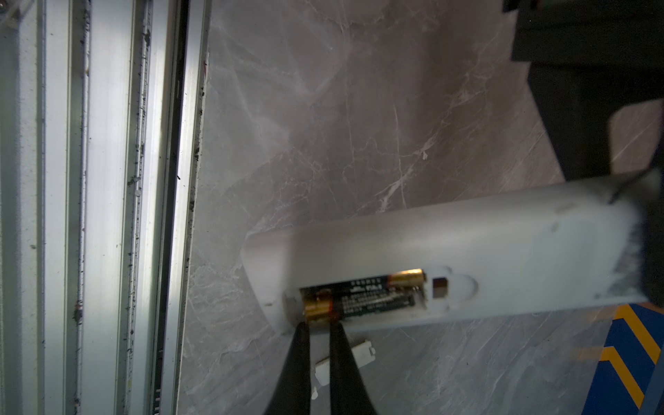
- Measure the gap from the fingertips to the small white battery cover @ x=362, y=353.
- 17 cm
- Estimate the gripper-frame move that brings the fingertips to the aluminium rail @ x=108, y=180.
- 14 cm to the left, 3 cm up, 8 cm forward
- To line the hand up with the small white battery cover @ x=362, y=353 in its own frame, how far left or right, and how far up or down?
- 4 cm to the right, 15 cm down
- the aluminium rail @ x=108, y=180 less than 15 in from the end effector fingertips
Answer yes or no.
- yes
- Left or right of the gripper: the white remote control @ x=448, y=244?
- right
